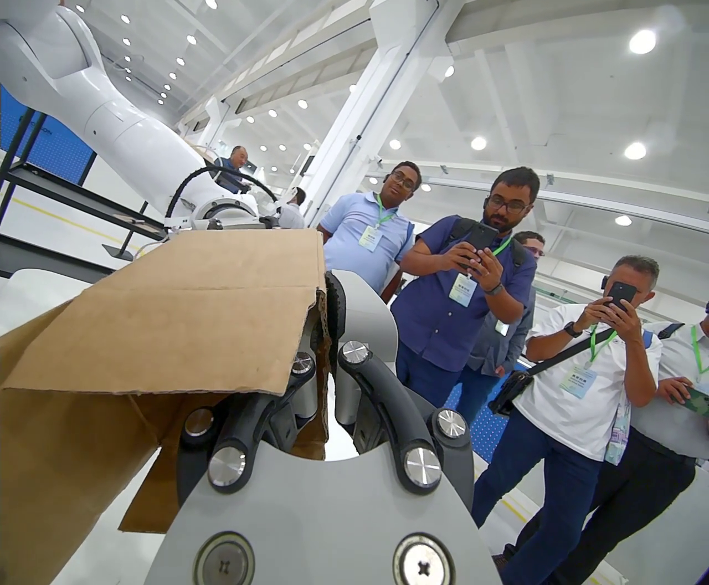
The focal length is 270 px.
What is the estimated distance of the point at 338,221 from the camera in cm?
141.7

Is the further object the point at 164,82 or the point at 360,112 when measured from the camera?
the point at 164,82

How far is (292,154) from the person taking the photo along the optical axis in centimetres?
578.5

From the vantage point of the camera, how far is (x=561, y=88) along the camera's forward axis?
103.37 inches

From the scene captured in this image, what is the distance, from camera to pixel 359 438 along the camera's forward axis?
3.58 inches

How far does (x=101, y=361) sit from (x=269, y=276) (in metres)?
0.056

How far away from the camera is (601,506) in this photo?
1.088 m

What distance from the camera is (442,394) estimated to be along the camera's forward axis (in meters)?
1.171

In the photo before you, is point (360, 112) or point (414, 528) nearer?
point (414, 528)

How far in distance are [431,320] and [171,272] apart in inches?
44.94

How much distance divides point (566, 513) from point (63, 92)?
5.920 feet

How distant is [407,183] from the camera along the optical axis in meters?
1.318

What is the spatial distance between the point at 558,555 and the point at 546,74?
13.057 ft

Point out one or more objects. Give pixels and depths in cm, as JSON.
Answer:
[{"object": "carton", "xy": [183, 311], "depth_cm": 8.5}]

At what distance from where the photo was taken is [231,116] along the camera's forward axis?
5.814 meters

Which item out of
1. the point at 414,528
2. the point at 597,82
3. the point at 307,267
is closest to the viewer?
the point at 414,528

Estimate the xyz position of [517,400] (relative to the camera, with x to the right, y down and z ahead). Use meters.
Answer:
(0.830, 0.529, 1.181)

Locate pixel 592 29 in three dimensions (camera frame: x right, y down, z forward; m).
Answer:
(2.209, -2.223, 1.921)
